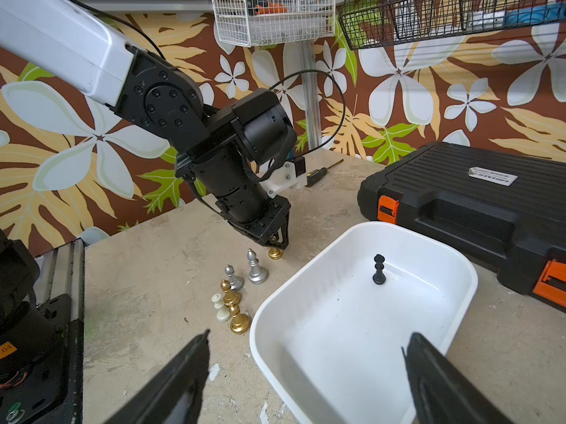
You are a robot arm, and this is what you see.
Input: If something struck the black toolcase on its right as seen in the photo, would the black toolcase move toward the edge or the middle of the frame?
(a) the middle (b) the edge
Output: a
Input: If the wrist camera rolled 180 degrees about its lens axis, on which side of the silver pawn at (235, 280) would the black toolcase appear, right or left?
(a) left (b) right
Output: a
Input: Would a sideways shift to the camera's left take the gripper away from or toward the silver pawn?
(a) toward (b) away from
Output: a
